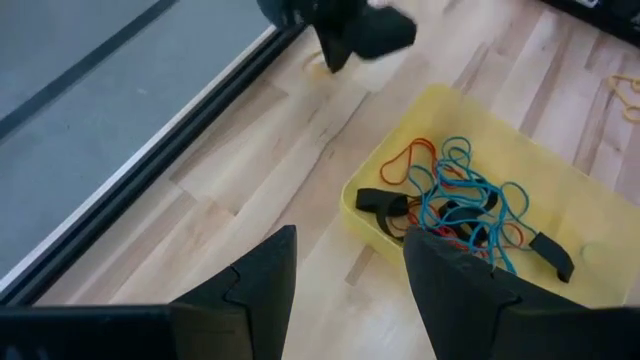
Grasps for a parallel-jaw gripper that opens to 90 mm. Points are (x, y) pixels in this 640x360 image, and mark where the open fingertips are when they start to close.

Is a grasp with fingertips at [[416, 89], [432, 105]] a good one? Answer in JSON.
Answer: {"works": true}

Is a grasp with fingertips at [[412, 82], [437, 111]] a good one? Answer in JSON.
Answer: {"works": true}

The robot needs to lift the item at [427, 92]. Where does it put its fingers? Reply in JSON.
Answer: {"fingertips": [[418, 88], [432, 105]]}

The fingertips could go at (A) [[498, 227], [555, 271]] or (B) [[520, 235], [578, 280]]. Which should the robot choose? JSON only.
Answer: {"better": "B", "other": "finger_hits_object"}

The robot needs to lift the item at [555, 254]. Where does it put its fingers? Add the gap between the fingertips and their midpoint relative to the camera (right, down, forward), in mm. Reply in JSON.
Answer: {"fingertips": [[529, 222], [568, 295]], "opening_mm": 81, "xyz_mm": [244, 81, 347]}

